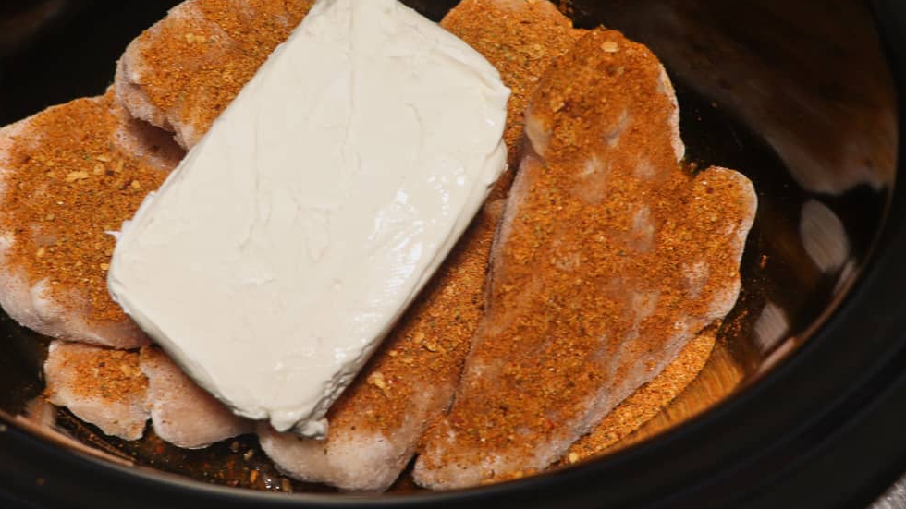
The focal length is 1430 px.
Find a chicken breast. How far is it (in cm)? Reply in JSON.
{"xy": [591, 265], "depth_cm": 38.4}
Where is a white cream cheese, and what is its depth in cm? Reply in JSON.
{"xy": [314, 204], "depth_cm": 38.2}
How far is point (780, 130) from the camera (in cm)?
41.6
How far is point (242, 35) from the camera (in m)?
0.44
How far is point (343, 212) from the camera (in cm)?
38.0
